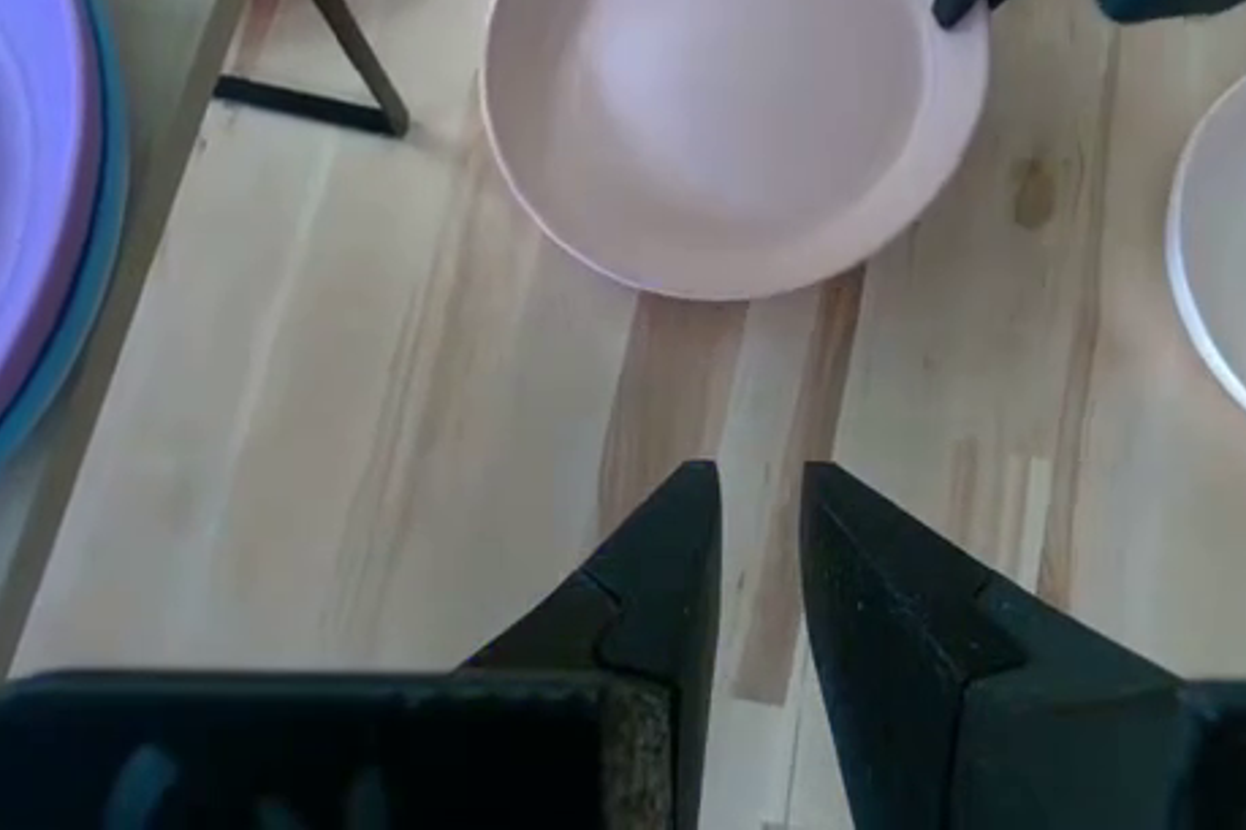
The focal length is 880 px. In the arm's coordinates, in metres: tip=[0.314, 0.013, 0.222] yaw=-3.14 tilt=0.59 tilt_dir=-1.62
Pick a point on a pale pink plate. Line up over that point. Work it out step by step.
Pale pink plate: pixel (734, 93)
Going straight down, the gripper lands at: (698, 548)
Gap right in the picture ≈ 0.014 m
Gap up in the picture ≈ 0.182 m
Picture right, in the arm's axes = (cos(yaw), sin(yaw)) = (cos(-3.14), sin(-3.14)) = (-1.000, -0.002)
Picture up, in the arm's axes = (-sin(yaw), cos(yaw)) = (0.002, -1.000)
Move = gap right × picture right + gap up × picture up = 0.014 × (-1.000, -0.002) + 0.182 × (0.002, -1.000) = (-0.014, -0.182) m
New position = tip + move = (0.314, 0.013) + (-0.014, -0.182) = (0.300, -0.169) m
Distance to move = √((-0.014)² + (-0.182)²) = 0.183 m
Already lined up (within 0.02 m)? 0.183 ≥ 0.02, so no
